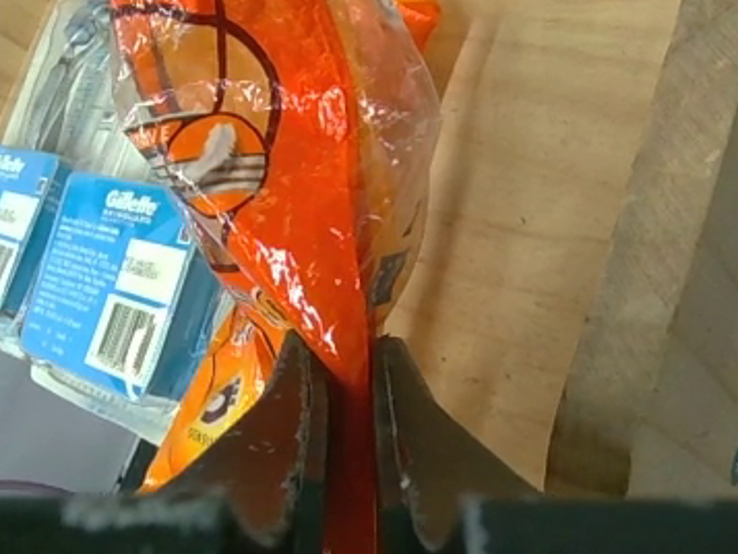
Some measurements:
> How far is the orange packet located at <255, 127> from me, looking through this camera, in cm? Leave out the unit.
12.0
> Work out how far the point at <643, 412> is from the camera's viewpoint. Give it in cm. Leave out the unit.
12.7
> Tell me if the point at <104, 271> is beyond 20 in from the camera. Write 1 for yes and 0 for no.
0
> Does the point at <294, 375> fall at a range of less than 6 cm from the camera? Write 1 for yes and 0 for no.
0
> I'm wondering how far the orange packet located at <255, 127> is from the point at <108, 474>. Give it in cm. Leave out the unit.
95.5
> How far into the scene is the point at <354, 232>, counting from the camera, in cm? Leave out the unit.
11.9
